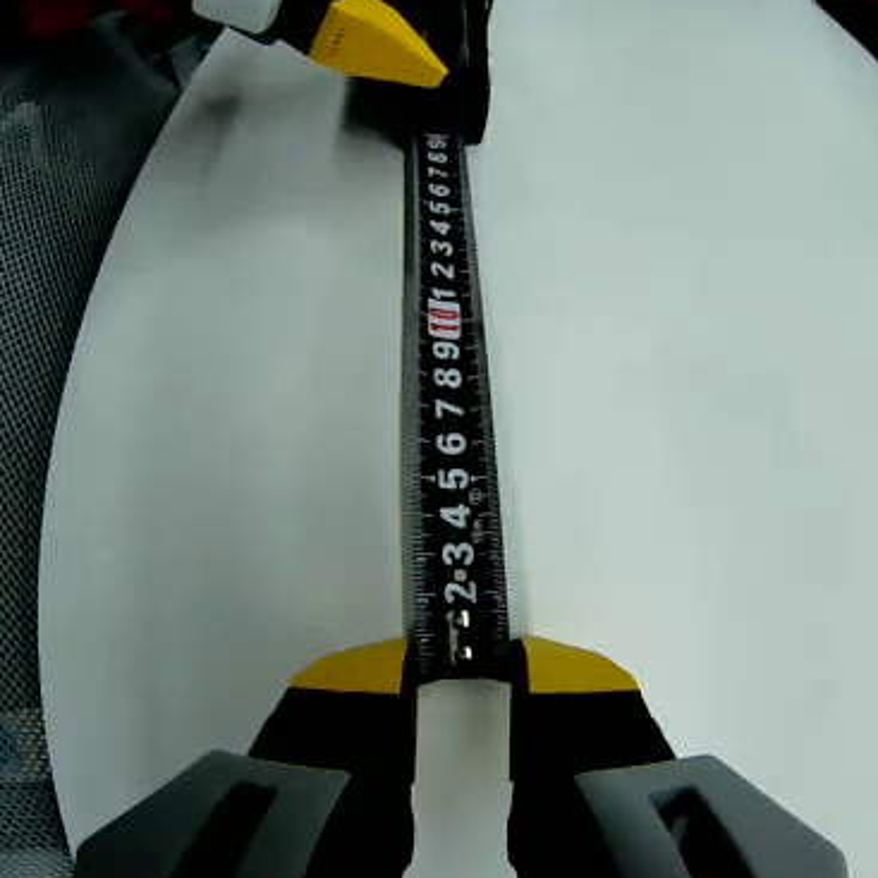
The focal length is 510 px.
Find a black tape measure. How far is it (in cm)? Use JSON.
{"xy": [455, 575], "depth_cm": 11.2}
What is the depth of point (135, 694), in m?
0.118
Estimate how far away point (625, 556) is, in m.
0.132
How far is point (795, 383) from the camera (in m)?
0.148
